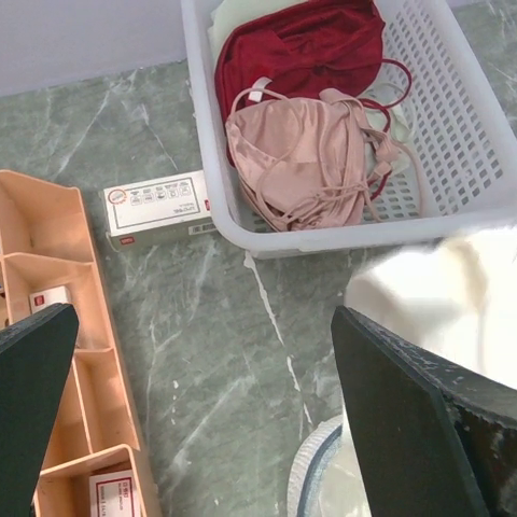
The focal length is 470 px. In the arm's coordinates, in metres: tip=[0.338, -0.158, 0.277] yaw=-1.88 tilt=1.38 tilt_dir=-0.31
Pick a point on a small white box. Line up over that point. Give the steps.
Small white box: at (113, 492)
Going straight down, the gripper lands at: (211, 434)
Error right in the image ≈ -0.072 m
Error up in the image ≈ -0.045 m
Image right, in the arm's axes = (cos(yaw), sin(yaw)) = (cos(-1.88), sin(-1.88)) = (-0.304, -0.953)
Image up, in the arm's axes = (-sin(yaw), cos(yaw)) = (0.953, -0.304)
Move = error right × image right + error up × image up = -0.072 × (-0.304, -0.953) + (-0.045) × (0.953, -0.304) = (-0.021, 0.082) m
New position = tip + move = (0.338, -0.158) + (-0.021, 0.082) = (0.317, -0.076) m
Distance to move = √((-0.021)² + 0.082²) = 0.085 m
Lined up before moving (within 0.02 m)? 0.085 ≥ 0.02, so no
